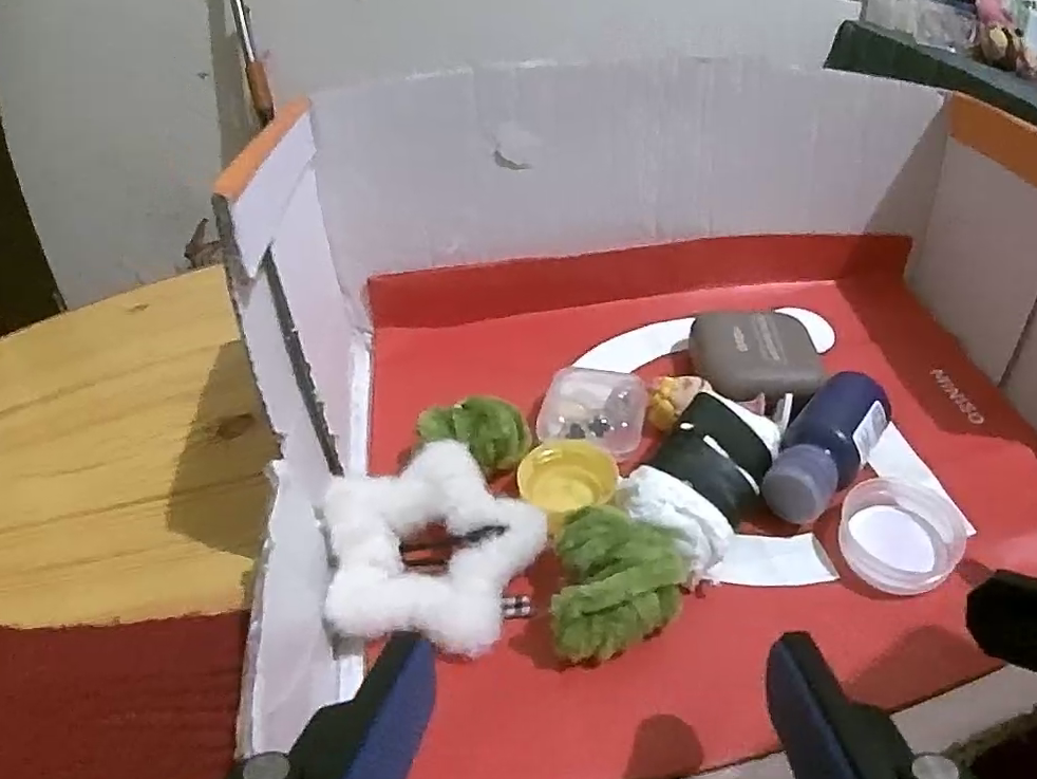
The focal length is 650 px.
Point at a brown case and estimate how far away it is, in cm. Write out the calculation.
Pixel: (747, 352)
Endpoints: (689, 350), (822, 361)
Span in the image = sqrt((822 - 689)^2 + (361 - 350)^2) = 133 px
True span: about 5.0 cm
Depth = focal length * true span / span in the image = 650 * 5.0 / 133 = 24.4 cm
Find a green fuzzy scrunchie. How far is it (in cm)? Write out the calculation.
Pixel: (494, 433)
Endpoints: (431, 407), (526, 453)
Span in the image = sqrt((526 - 431)^2 + (453 - 407)^2) = 106 px
True span: about 3.3 cm
Depth = focal length * true span / span in the image = 650 * 3.3 / 106 = 20.2 cm
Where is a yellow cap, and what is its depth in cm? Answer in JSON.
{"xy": [565, 476], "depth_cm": 19.6}
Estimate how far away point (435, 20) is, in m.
0.965
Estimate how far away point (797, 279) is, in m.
0.290
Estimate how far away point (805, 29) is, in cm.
108.6
